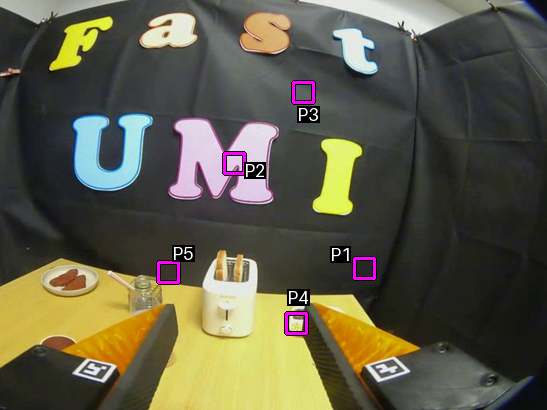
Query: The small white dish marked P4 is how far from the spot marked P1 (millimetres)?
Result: ~454 millimetres
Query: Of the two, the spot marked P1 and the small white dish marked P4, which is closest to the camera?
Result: The small white dish marked P4
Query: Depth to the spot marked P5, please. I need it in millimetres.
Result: ~846 millimetres
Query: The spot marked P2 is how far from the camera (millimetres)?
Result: ~843 millimetres
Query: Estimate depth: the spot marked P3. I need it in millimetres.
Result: ~862 millimetres
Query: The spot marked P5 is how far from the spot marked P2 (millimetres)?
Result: ~501 millimetres
